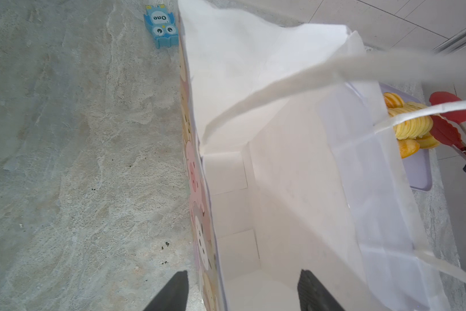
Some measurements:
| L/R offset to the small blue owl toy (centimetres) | 14.8 to the left |
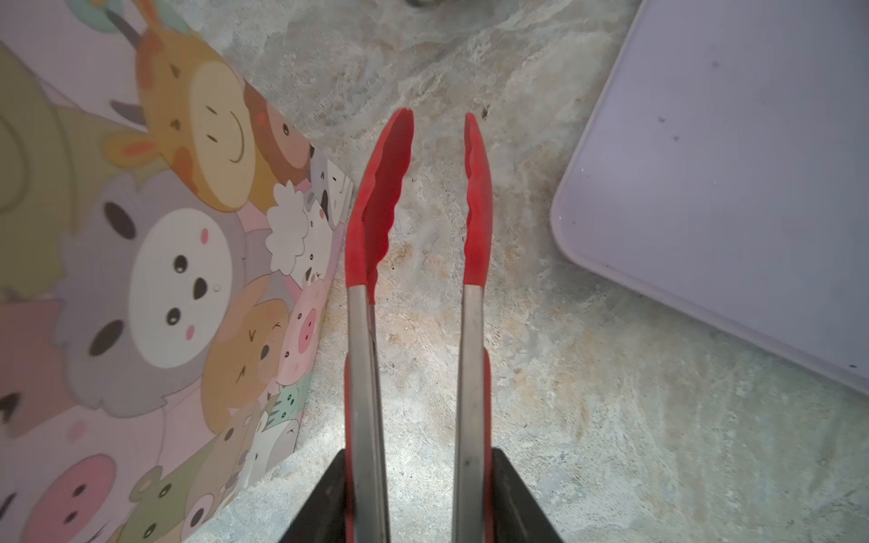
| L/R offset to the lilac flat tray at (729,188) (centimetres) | 20.1 to the right |
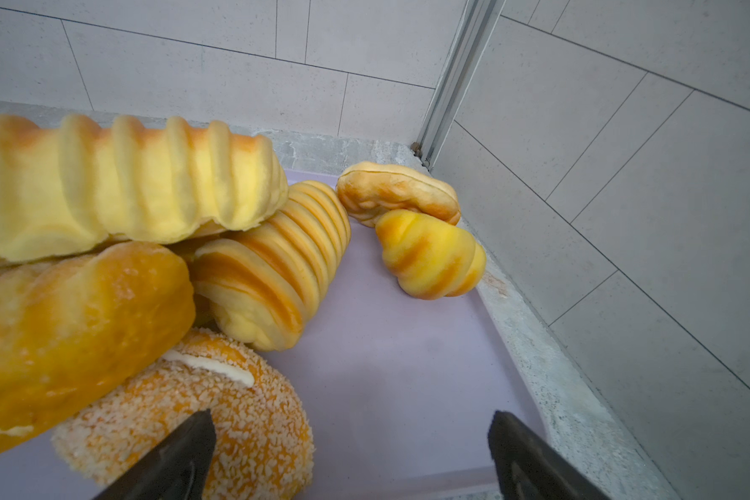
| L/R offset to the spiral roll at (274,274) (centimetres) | 3.4 to the left |
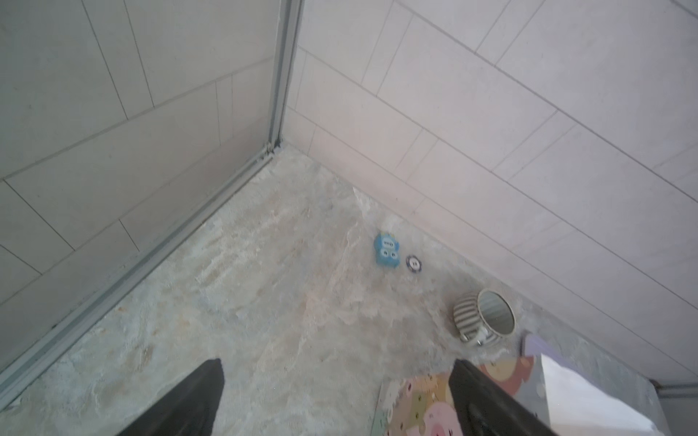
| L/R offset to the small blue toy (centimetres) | 9.7 to the right |
